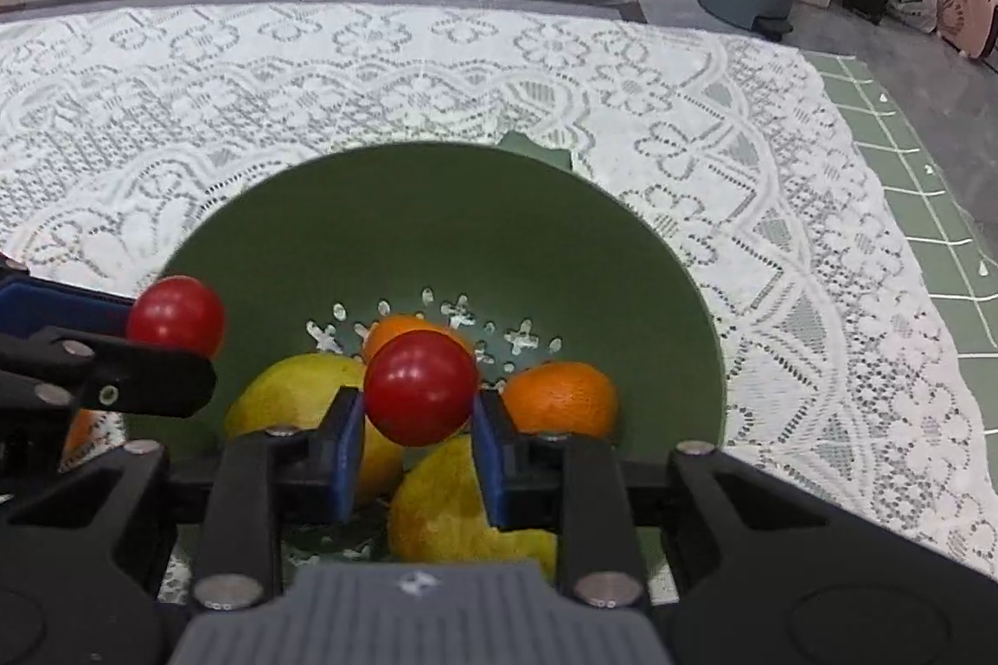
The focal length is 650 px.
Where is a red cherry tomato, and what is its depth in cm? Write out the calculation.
Pixel: (422, 377)
Opposite edges: (420, 331), (420, 445)
Apparent size = 445 - 331 = 114 px
Real size ≈ 2.7 cm
Depth = focal length · real size / apparent size = 650 · 2.7 / 114 = 15.4 cm
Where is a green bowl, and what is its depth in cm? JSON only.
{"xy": [499, 244], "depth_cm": 28.4}
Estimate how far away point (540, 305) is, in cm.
28.7
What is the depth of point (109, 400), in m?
0.131
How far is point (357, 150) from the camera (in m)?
0.264
